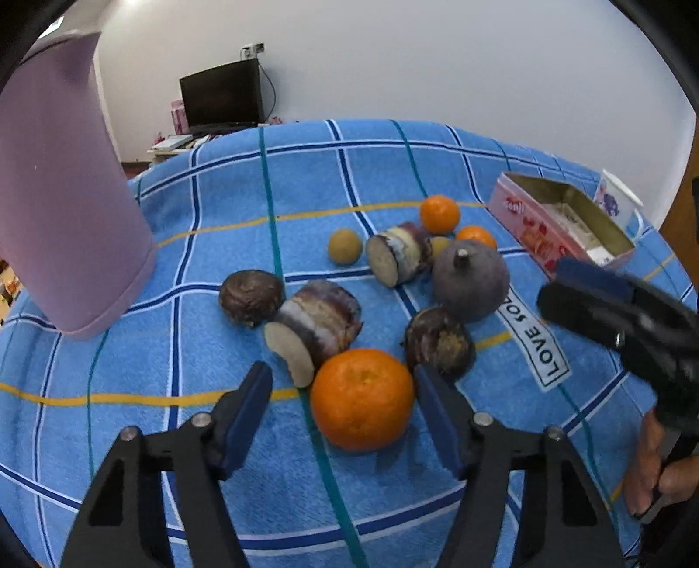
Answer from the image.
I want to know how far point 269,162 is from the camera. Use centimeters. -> 23.6
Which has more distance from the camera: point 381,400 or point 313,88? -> point 313,88
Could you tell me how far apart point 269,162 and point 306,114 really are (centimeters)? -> 141.8
